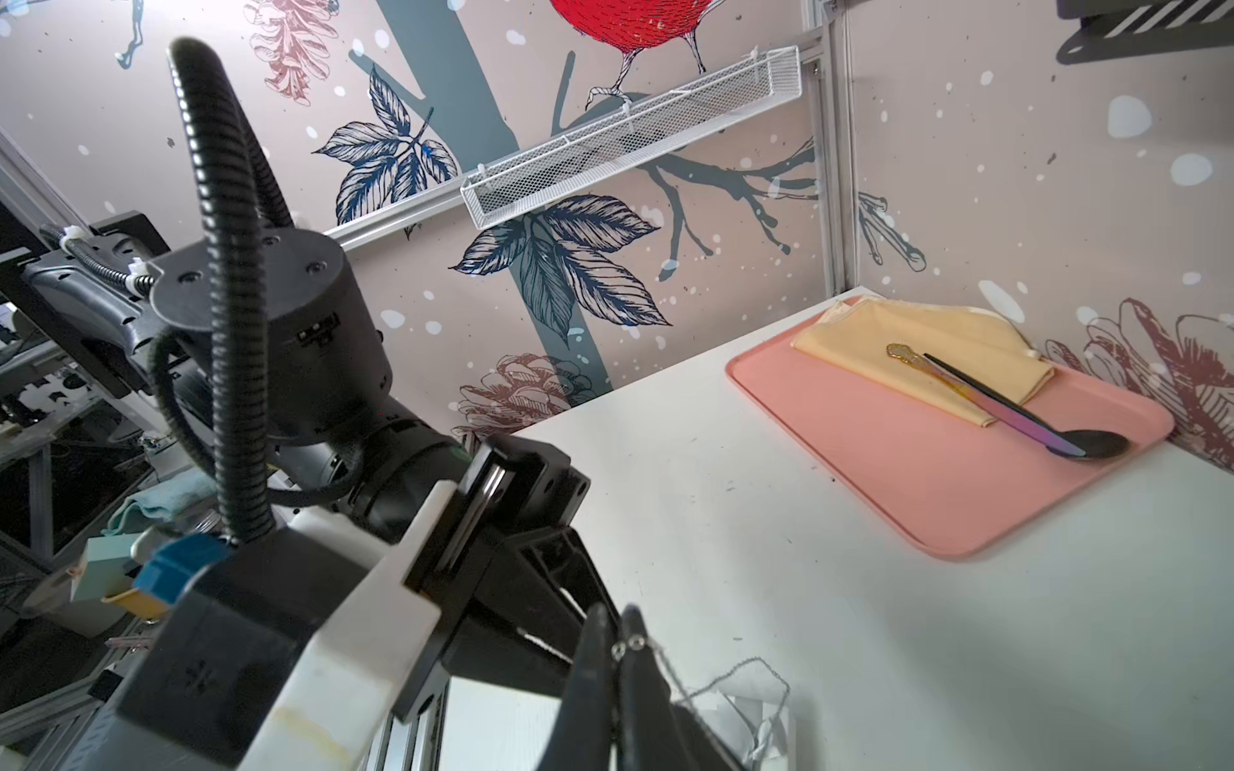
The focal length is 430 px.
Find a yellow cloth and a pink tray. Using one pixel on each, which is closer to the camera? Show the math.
Yellow cloth: pixel (970, 338), depth ≈ 53.2 cm
Pink tray: pixel (953, 480), depth ≈ 42.0 cm
Depths: 42.0 < 53.2
Closer: pink tray
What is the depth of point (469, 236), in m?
0.656
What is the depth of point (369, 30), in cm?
53.0
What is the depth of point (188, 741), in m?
0.079
